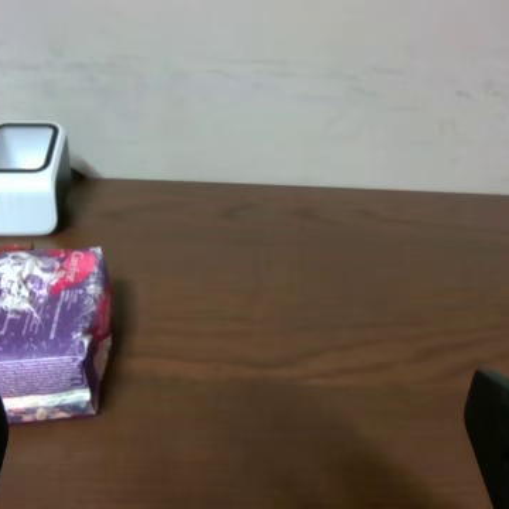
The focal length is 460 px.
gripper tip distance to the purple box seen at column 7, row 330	217 mm.
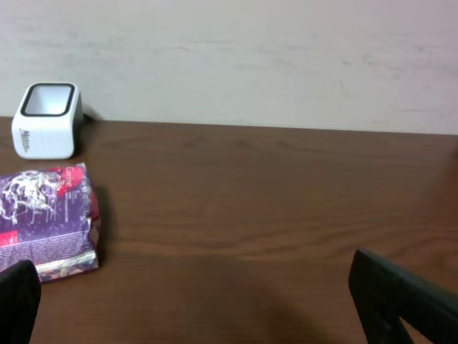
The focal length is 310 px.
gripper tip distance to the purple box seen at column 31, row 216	228 mm.
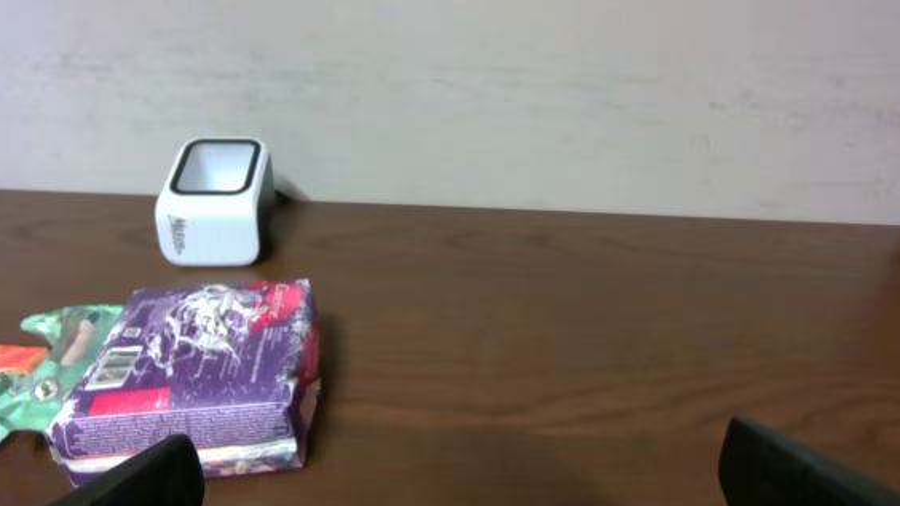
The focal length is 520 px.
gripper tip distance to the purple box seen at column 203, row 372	216 mm.
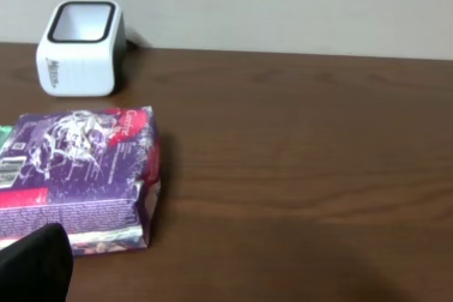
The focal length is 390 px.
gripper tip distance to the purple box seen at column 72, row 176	216 mm.
